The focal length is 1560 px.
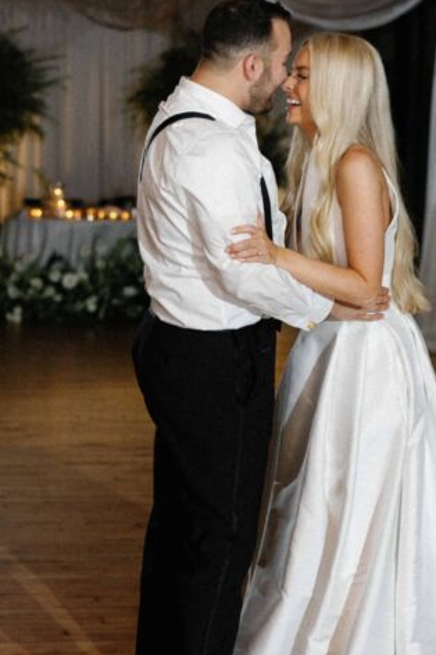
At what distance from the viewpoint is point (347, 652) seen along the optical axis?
3153mm

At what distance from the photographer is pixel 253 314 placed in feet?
10.1

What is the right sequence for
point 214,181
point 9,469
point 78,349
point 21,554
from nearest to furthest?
1. point 214,181
2. point 21,554
3. point 9,469
4. point 78,349

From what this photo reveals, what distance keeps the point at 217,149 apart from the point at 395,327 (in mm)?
597

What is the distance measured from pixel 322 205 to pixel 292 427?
0.47m

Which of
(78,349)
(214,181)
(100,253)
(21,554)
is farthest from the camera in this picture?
(100,253)

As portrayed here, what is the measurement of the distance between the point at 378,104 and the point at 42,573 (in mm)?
2088

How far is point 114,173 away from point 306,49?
36.1 ft

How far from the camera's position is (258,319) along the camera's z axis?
312 centimetres

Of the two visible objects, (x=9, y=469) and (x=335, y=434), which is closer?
(x=335, y=434)

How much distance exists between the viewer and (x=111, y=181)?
14.1m

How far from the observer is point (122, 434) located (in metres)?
6.78

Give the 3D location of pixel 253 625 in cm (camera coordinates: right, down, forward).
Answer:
(8, 62, 332)

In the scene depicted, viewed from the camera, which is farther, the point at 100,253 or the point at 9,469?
the point at 100,253

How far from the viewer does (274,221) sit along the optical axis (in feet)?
10.2

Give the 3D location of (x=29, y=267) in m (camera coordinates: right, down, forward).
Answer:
(-1.34, -0.43, 11.20)

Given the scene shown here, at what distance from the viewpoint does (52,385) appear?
8150 millimetres

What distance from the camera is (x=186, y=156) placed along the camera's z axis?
9.70 ft

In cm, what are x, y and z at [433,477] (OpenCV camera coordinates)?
(44, 31, 322)

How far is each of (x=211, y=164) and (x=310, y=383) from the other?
0.57 m

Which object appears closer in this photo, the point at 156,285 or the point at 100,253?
the point at 156,285

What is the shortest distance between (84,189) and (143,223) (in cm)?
1107

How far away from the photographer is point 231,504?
122 inches
